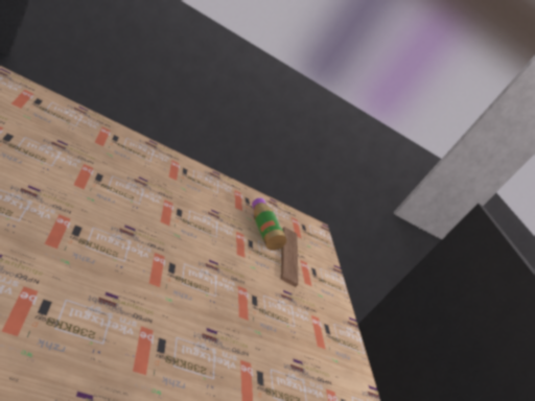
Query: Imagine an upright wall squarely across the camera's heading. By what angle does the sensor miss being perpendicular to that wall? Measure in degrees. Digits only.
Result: 64
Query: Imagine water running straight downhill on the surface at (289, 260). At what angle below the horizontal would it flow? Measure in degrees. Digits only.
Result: 0
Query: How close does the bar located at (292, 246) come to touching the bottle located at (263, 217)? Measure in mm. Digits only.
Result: 8
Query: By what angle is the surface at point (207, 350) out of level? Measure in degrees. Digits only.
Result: 0
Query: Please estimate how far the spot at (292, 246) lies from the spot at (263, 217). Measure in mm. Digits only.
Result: 89
